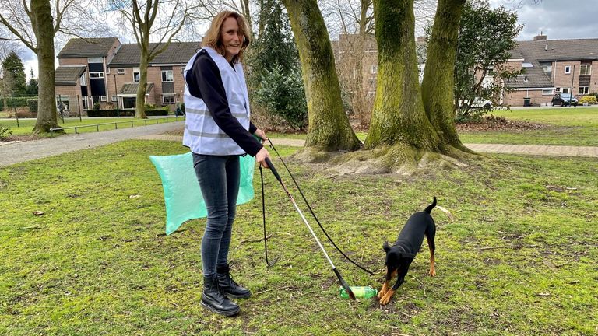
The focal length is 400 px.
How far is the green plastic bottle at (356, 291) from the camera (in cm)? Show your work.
Opposite edges: (339, 292), (377, 292)
Real size ≈ 27.6 cm
Apparent size = 377 - 339 = 38 px
Distance = focal length × real size / apparent size = 400 × 27.6 / 38 = 290.5 cm
